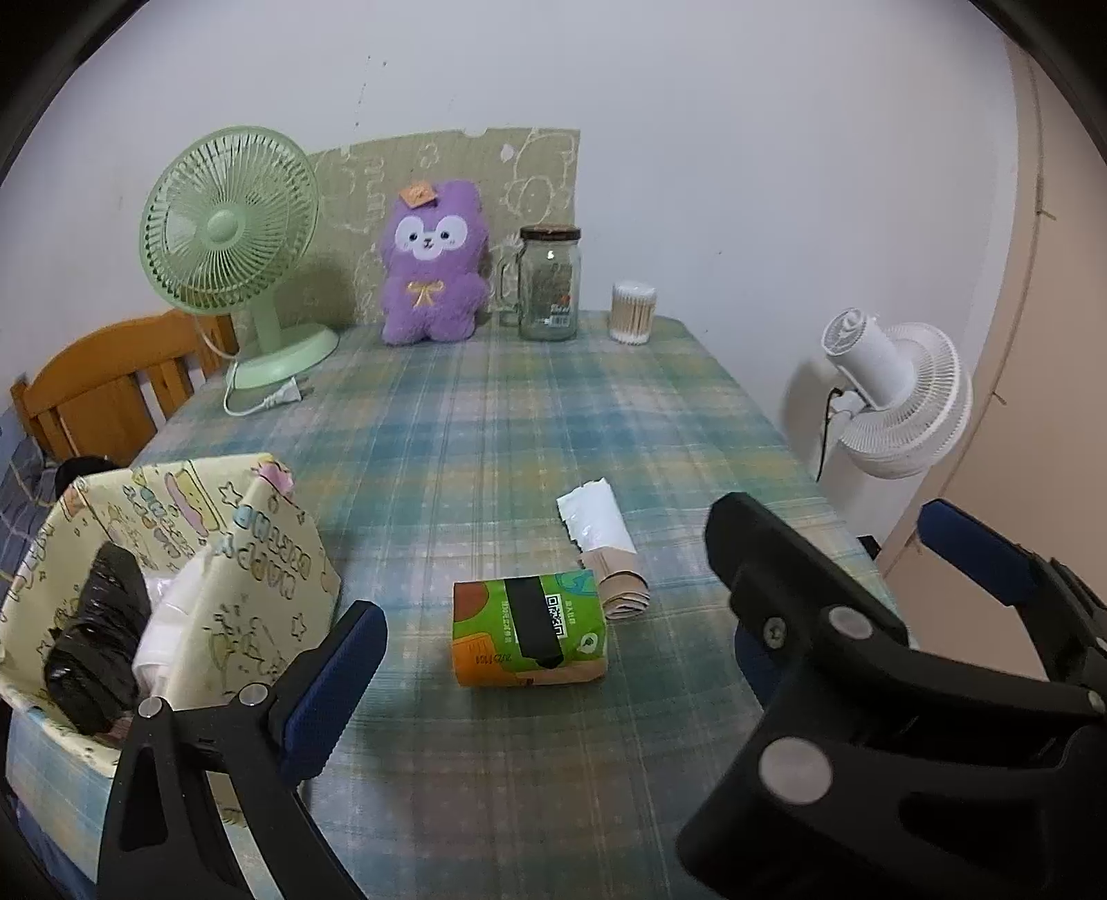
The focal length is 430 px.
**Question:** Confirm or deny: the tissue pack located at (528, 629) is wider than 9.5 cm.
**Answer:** No

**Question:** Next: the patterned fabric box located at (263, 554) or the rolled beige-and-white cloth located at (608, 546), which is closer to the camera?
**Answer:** patterned fabric box

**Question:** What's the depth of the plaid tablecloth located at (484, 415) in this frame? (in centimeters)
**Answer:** 37.2

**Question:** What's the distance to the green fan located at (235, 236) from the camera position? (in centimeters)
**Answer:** 28.2

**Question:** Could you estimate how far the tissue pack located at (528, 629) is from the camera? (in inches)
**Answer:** 7.4

